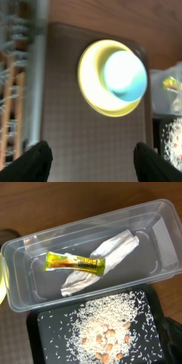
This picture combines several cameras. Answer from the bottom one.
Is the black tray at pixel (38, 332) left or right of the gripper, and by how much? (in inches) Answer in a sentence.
For the fingers to line up with the black tray at pixel (38, 332), the hand should shift 3.1 inches left.
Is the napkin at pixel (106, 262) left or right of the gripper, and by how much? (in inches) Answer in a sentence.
For the fingers to line up with the napkin at pixel (106, 262), the hand should shift 2.7 inches right.
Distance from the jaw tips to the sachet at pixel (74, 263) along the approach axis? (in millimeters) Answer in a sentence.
Moving straight along its axis, the tool tip reaches the level of the sachet at pixel (74, 263) after 266 millimeters.
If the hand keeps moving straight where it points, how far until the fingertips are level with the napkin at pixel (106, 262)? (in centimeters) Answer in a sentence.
Measured along the approach axis, the fingertips are short of the napkin at pixel (106, 262) by 26.1 centimeters.
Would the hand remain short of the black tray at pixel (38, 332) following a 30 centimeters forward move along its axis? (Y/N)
N
